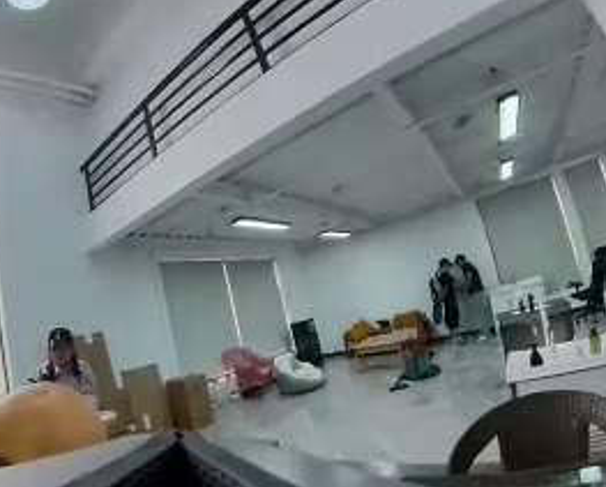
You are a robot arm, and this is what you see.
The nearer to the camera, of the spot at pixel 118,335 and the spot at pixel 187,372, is the spot at pixel 118,335.
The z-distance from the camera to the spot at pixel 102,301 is 3.82 metres.
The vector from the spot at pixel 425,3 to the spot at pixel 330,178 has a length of 2.55 metres.
